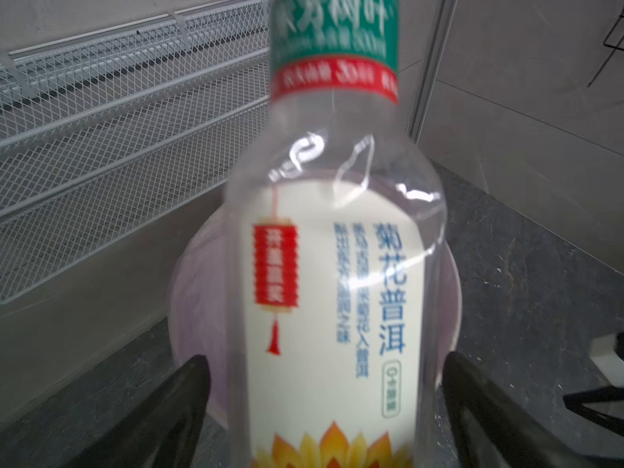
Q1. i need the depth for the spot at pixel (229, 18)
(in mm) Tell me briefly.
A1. The depth is 322 mm.

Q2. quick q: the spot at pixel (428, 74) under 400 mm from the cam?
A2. nope

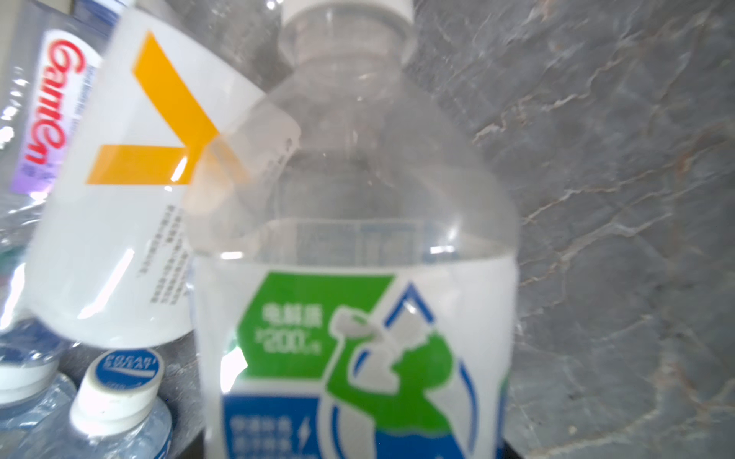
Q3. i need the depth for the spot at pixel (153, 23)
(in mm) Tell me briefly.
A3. The depth is 74 mm.

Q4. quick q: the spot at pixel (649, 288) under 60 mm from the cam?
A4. nope

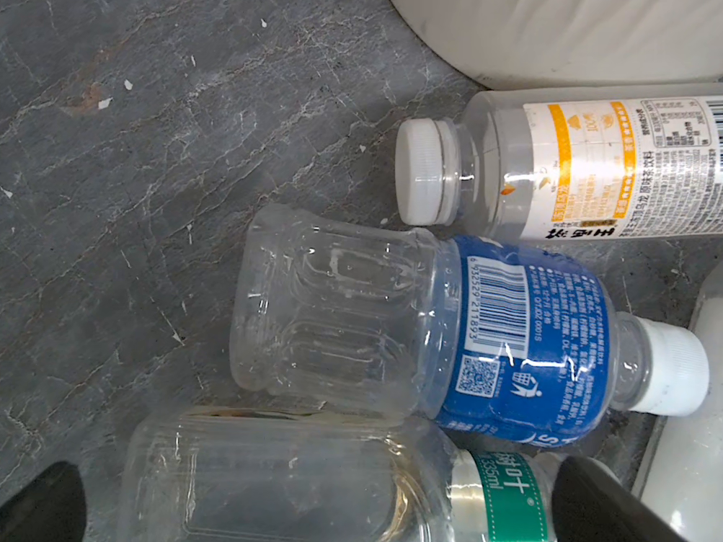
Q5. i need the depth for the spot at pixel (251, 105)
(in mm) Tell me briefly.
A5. The depth is 224 mm.

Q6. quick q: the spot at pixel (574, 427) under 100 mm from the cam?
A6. nope

